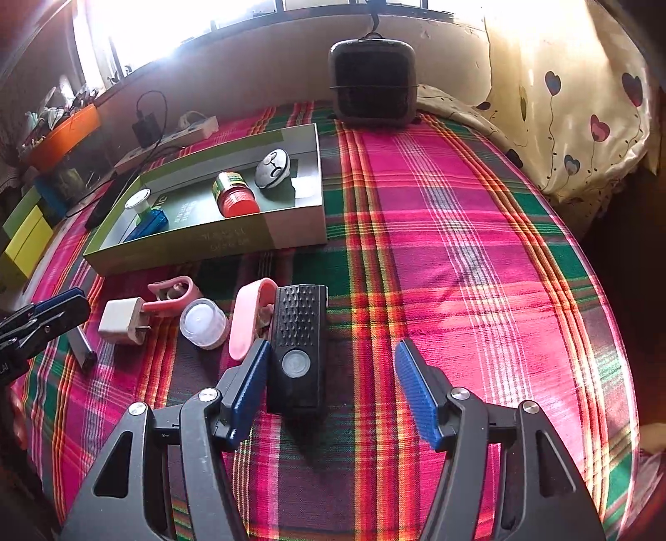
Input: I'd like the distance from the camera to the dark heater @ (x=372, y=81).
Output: Maybe 25 centimeters.
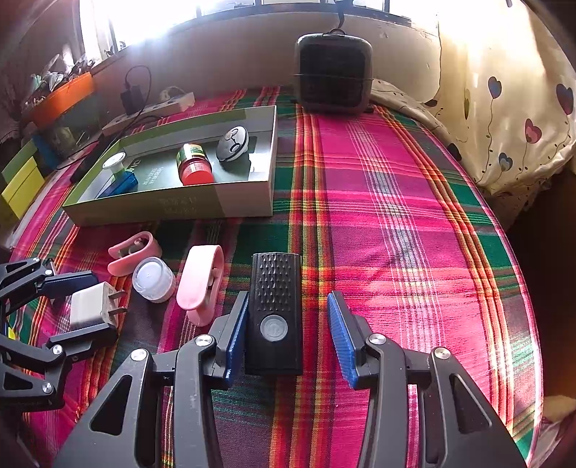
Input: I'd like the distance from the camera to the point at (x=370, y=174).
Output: Maybe 21 centimeters.
